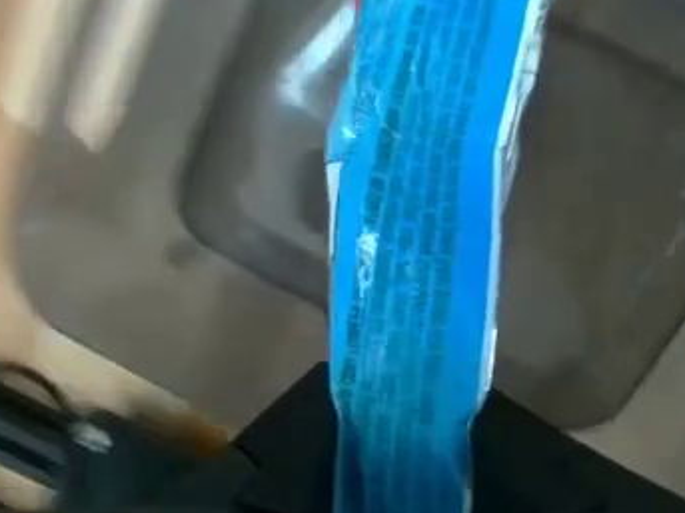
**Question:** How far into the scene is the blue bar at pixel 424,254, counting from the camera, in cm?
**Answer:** 8

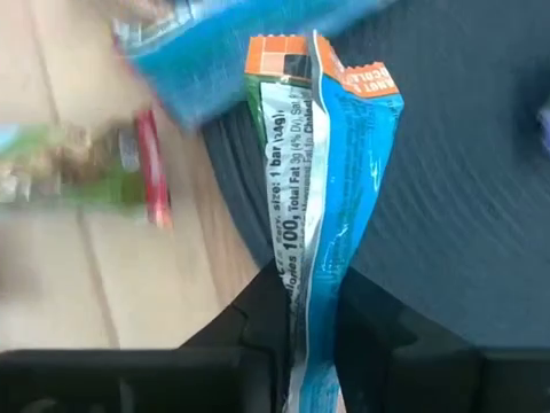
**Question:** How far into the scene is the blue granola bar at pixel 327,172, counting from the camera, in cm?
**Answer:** 8

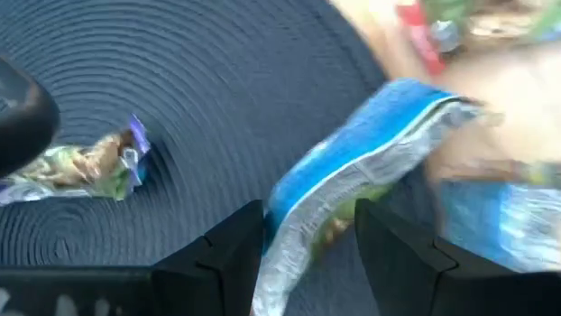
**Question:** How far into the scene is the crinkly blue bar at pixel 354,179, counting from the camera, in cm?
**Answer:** 10

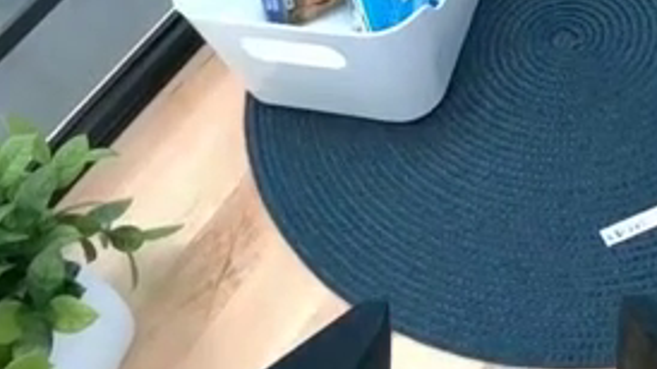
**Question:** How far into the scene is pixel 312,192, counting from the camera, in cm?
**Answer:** 43

